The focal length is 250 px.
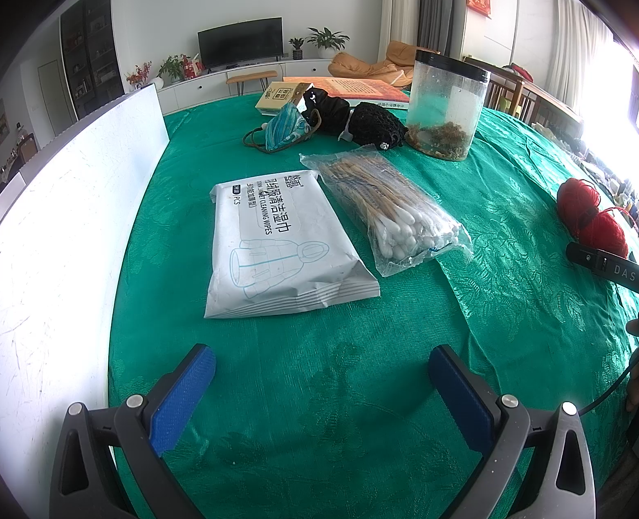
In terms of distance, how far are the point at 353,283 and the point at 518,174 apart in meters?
0.284

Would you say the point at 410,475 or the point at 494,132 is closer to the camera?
the point at 410,475

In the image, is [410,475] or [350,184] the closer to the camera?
[410,475]

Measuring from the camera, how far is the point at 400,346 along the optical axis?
10.8cm

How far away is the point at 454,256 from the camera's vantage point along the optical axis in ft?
0.471

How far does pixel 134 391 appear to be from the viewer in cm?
8.8

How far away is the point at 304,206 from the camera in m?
0.146

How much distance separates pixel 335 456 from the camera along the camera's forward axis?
0.077 metres

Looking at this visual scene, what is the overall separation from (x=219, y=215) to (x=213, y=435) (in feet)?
0.388

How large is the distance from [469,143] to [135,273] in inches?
12.99

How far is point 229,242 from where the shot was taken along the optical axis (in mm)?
126

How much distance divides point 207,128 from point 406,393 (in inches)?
14.90

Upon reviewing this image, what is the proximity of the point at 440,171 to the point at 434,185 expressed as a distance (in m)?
0.031

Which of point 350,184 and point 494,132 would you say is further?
point 494,132

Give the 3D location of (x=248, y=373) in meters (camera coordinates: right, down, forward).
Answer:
(-0.032, 0.050, 0.101)

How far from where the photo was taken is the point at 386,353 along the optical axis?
0.106 m

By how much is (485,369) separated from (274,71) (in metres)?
2.683

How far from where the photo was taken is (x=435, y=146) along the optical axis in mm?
227

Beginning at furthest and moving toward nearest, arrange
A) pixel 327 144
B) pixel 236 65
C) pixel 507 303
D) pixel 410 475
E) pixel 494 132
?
pixel 236 65 → pixel 494 132 → pixel 327 144 → pixel 507 303 → pixel 410 475

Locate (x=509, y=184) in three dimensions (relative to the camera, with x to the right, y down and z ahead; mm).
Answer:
(208, -86, 211)

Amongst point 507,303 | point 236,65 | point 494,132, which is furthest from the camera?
point 236,65

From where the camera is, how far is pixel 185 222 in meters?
0.166

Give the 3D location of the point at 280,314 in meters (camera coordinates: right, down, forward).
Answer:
(-0.019, 0.026, 0.118)
